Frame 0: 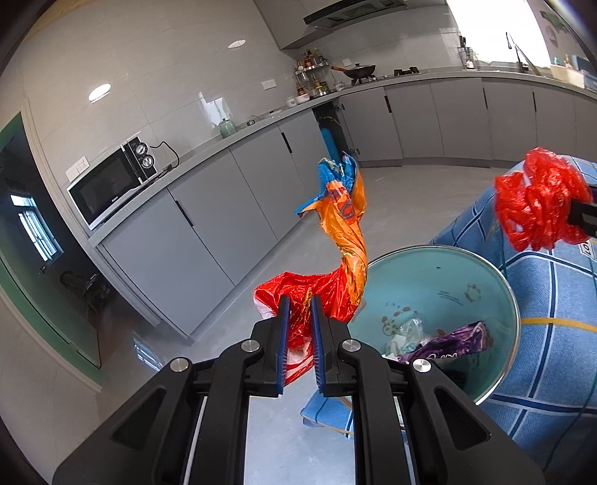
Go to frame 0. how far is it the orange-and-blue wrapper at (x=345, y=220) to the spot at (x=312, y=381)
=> Going straight from the orange-and-blue wrapper at (x=345, y=220) to the spot at (x=312, y=381) covers 0.81 m.
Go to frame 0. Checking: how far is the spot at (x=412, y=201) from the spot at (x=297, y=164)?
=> The Euclidean distance from the spot at (x=412, y=201) to the spot at (x=297, y=164) measures 0.81 m.
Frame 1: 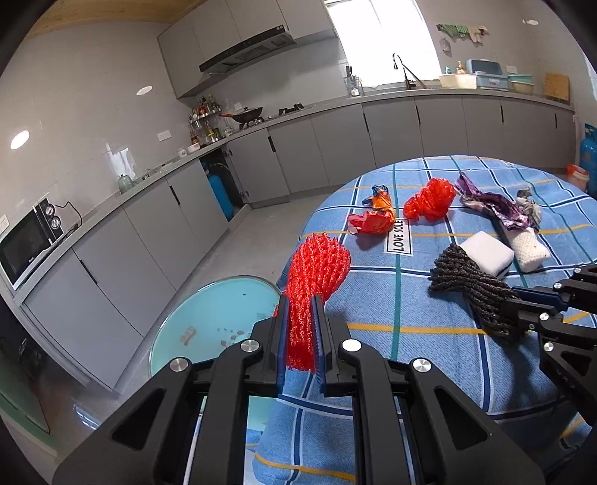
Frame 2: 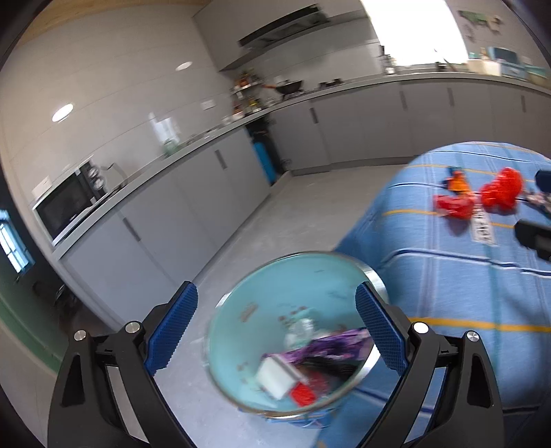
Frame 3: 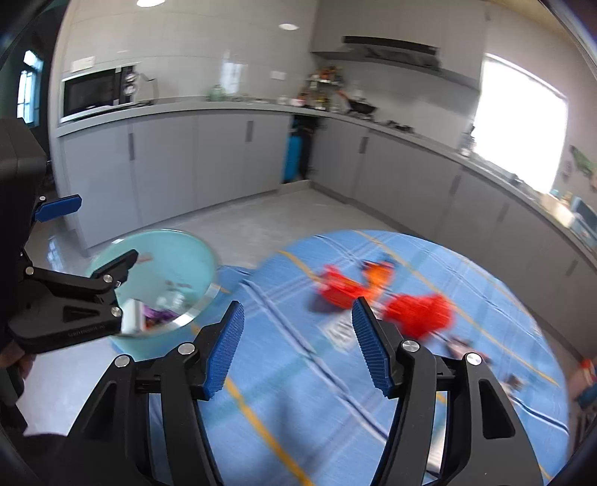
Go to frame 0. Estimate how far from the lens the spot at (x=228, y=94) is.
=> Seen from the camera, the spot at (x=228, y=94) lies at a depth of 1.56 m.
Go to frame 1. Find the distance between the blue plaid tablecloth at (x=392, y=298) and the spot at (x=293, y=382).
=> From the blue plaid tablecloth at (x=392, y=298) to the spot at (x=293, y=382) it is 0.13 m.
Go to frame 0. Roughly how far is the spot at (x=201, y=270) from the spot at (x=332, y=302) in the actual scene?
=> The actual distance between the spot at (x=201, y=270) and the spot at (x=332, y=302) is close to 1.10 m.
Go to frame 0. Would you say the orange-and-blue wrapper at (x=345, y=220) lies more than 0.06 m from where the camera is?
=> yes
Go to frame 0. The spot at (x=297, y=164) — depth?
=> The z-distance from the camera to the spot at (x=297, y=164) is 1.47 m.
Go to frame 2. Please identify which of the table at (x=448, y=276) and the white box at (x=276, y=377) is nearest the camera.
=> Looking at the table at (x=448, y=276) and the white box at (x=276, y=377), what sits nearer the lens is the table.
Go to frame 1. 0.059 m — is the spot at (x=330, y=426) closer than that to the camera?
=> no
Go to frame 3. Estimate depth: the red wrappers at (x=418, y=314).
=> The z-distance from the camera to the red wrappers at (x=418, y=314) is 0.23 m.
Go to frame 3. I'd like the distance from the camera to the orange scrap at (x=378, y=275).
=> The orange scrap at (x=378, y=275) sits 0.30 m from the camera.
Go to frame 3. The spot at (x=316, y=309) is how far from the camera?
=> The scene depth at the spot at (x=316, y=309) is 0.26 m.
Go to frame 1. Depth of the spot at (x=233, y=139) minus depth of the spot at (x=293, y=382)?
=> The range offset of the spot at (x=233, y=139) beyond the spot at (x=293, y=382) is 1.70 m.
